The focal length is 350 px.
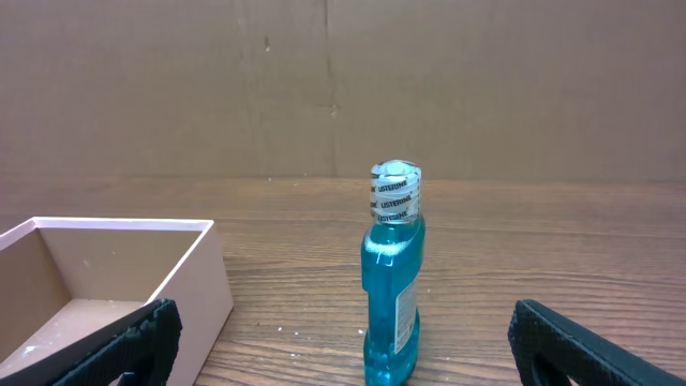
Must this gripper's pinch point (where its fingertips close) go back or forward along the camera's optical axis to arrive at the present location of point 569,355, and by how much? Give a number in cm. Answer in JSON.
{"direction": "back", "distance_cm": 2.5}

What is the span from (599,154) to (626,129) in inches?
1.98

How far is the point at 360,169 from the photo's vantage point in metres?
0.627

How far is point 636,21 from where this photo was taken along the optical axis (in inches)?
18.50

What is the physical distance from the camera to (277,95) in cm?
58.7

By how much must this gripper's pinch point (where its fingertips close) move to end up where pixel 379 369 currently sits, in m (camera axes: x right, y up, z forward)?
(0.029, -0.093, 0.154)

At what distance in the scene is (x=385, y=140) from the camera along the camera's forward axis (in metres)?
0.596

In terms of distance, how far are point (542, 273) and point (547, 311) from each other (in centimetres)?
35.1

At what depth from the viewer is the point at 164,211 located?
1.811ft

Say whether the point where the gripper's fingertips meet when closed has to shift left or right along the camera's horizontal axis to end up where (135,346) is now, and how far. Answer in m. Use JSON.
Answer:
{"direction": "left", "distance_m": 0.046}

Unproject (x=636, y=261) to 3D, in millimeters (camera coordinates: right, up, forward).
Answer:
(335, -79, 390)

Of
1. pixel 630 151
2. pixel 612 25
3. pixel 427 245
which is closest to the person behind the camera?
pixel 427 245

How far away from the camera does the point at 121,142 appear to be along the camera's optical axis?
2.194 ft

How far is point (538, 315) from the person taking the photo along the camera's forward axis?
0.081 meters

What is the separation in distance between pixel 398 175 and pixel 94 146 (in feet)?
2.331

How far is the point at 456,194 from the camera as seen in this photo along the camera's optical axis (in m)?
0.558

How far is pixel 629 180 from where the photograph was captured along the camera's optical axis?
0.569 metres

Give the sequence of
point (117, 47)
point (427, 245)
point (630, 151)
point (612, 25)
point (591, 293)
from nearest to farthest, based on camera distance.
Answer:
point (591, 293) → point (427, 245) → point (612, 25) → point (630, 151) → point (117, 47)

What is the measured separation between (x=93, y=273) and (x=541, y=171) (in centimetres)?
64.6

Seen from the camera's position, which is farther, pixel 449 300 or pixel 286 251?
pixel 286 251

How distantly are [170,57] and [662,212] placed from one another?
0.782 meters

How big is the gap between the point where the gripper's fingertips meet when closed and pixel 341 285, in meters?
0.292

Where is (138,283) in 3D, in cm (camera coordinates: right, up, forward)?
(-20.7, -9.4, 35.5)

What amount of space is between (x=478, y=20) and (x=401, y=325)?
1.488ft

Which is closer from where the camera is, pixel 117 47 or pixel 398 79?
pixel 398 79

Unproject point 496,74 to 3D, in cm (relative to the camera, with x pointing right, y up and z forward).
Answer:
(23.8, 17.8, 52.5)

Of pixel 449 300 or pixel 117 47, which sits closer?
pixel 449 300
